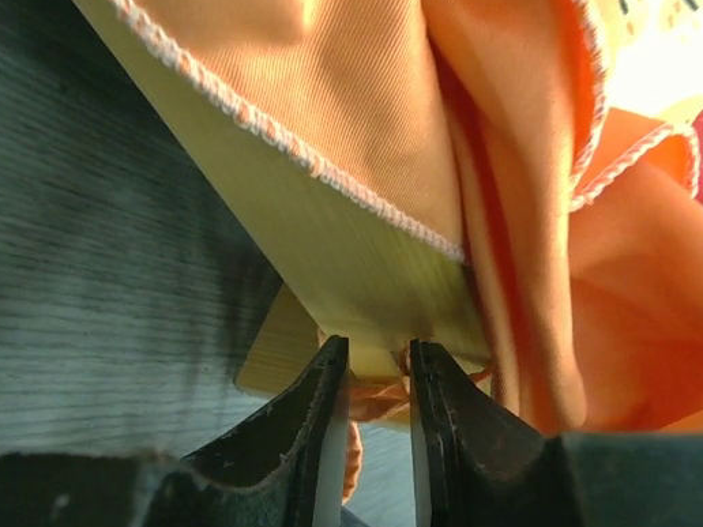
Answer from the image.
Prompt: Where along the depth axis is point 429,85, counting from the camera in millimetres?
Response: 86 mm

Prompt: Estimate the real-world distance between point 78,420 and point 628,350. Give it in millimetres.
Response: 137 mm

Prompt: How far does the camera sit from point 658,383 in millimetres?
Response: 111 mm

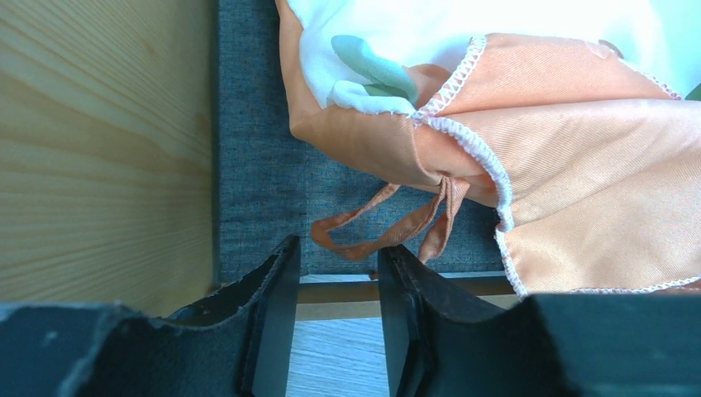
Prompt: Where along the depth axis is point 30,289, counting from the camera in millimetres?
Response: 70 mm

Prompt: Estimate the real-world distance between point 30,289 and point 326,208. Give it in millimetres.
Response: 150 mm

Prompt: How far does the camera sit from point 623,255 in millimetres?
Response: 123 mm

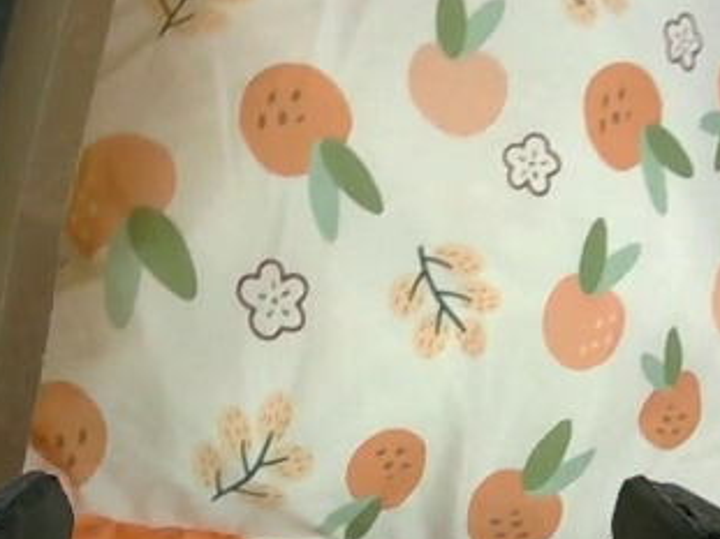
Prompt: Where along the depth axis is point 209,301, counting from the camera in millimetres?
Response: 303 mm

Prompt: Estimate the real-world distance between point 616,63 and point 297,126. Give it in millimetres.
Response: 124 mm

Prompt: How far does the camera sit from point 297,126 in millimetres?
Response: 321 mm

